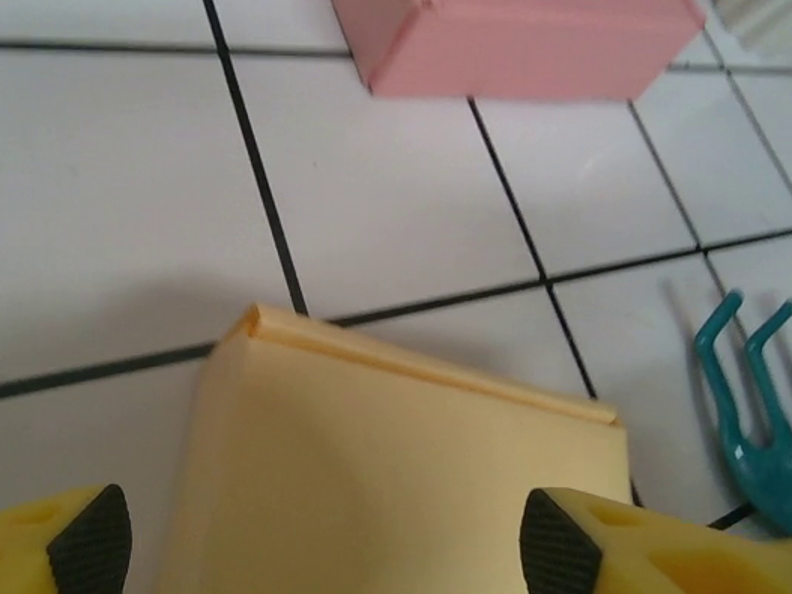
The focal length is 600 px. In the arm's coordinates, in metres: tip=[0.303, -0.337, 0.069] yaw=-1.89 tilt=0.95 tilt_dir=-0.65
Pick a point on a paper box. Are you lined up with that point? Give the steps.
Paper box: at (361, 471)
Where the gripper would land if lowered vertically: (261, 524)
Offset right in the image: about 0.022 m
Offset up in the image: about 0.012 m
Image right, in the arm's axes = (cos(yaw), sin(yaw)) = (cos(-1.89), sin(-1.89)) = (-0.314, -0.949)
Image up, in the arm's axes = (-sin(yaw), cos(yaw)) = (0.949, -0.314)
Move = offset right * image right + offset up * image up = 0.022 * (-0.314, -0.949) + 0.012 * (0.949, -0.314) = (0.004, -0.025) m
New position = tip + move = (0.303, -0.337) + (0.004, -0.025) = (0.307, -0.362) m
Distance to move = sqrt(0.004^2 + (-0.025)^2) = 0.025 m
Lined up (within 0.02 m)? 0.025 >= 0.02, so no
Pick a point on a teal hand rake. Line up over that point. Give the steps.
Teal hand rake: at (765, 471)
Where the gripper would land if lowered vertically: (261, 524)
Offset right in the image: about 0.200 m
Offset up in the image: about 0.023 m
Image right, in the arm's axes = (cos(yaw), sin(yaw)) = (cos(-1.89), sin(-1.89)) = (-0.314, -0.949)
Image up, in the arm's axes = (-sin(yaw), cos(yaw)) = (0.949, -0.314)
Move = offset right * image right + offset up * image up = 0.200 * (-0.314, -0.949) + 0.023 * (0.949, -0.314) = (-0.041, -0.197) m
New position = tip + move = (0.303, -0.337) + (-0.041, -0.197) = (0.262, -0.534) m
Distance to move = sqrt((-0.041)^2 + (-0.197)^2) = 0.201 m
Lined up to begin with (within 0.02 m)? 0.201 >= 0.02, so no
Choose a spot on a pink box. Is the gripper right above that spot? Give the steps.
Pink box: at (492, 15)
Where the gripper would land if lowered vertically: (261, 524)
Offset right in the image: about 0.069 m
Offset up in the image: about 0.160 m
Image right, in the arm's axes = (cos(yaw), sin(yaw)) = (cos(-1.89), sin(-1.89)) = (-0.314, -0.949)
Image up, in the arm's axes = (-sin(yaw), cos(yaw)) = (0.949, -0.314)
Move = offset right * image right + offset up * image up = 0.069 * (-0.314, -0.949) + 0.160 * (0.949, -0.314) = (0.130, -0.116) m
New position = tip + move = (0.303, -0.337) + (0.130, -0.116) = (0.433, -0.453) m
Distance to move = sqrt(0.130^2 + (-0.116)^2) = 0.174 m
Lined up (within 0.02 m)? 0.174 >= 0.02, so no
